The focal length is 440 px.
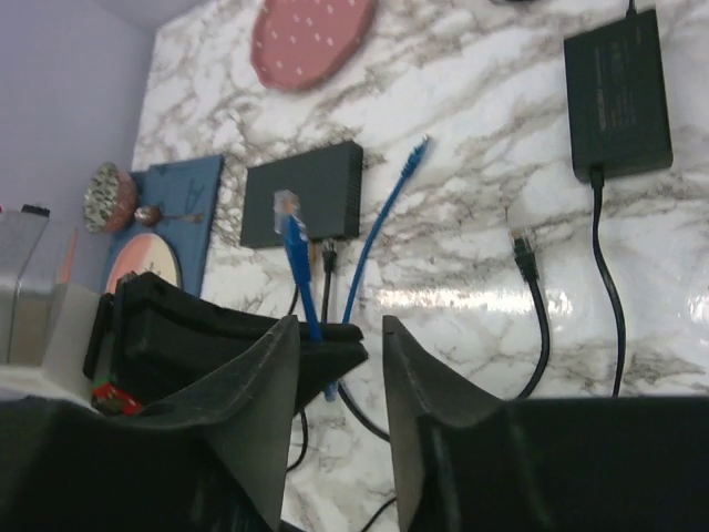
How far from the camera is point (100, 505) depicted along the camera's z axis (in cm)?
4.2

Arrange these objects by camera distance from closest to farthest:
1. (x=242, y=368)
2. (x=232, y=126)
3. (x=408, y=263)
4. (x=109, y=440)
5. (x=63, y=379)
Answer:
1. (x=109, y=440)
2. (x=242, y=368)
3. (x=63, y=379)
4. (x=408, y=263)
5. (x=232, y=126)

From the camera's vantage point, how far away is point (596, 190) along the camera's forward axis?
30.3 cm

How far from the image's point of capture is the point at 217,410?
0.234 feet

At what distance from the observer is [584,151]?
0.980ft

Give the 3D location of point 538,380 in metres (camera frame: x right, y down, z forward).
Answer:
(0.135, 0.083, 0.322)

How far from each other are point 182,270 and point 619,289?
0.528m

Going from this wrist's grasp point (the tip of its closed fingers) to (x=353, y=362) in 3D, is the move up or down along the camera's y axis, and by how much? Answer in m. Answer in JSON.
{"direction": "down", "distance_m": 0.032}

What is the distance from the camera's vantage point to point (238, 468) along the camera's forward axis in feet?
0.246

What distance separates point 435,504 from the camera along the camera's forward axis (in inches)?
2.42

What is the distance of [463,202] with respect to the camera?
0.384 m

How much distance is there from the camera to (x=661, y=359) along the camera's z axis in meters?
0.283

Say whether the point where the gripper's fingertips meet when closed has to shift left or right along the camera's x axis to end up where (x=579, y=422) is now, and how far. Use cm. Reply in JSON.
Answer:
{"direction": "right", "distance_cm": 2.3}

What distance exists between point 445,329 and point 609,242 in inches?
5.62

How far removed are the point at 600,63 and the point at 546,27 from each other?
0.090 meters

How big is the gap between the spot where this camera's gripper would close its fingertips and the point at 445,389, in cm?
7.0

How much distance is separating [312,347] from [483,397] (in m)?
0.156

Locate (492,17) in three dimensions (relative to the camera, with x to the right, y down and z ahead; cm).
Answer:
(12.5, -23.2, 39.8)

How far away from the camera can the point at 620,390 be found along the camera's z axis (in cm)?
29.4

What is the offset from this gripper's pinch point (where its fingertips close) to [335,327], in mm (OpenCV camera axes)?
(-6, 13, 90)

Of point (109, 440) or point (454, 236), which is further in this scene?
point (454, 236)

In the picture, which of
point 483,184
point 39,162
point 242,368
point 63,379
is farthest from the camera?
point 39,162

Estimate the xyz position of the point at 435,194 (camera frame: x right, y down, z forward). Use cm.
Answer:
(7.3, -6.8, 40.2)

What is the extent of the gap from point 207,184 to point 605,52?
0.491 metres

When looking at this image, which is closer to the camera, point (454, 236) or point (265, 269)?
point (454, 236)

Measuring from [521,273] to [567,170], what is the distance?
0.089 meters
